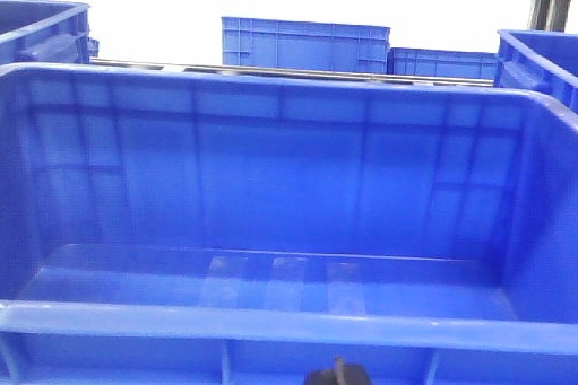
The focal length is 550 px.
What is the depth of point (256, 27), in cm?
115.2
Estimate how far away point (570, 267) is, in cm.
35.8
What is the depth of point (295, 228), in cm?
48.4
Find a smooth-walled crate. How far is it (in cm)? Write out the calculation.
Pixel: (255, 42)
Edges: (223, 40), (389, 50)
Apparent size = sqrt((389 - 223)**2 + (50 - 40)**2) = 166 px
True size ~ 34.7 cm
Distance = focal length * true size / apparent size = 550 * 34.7 / 166 = 115.0 cm
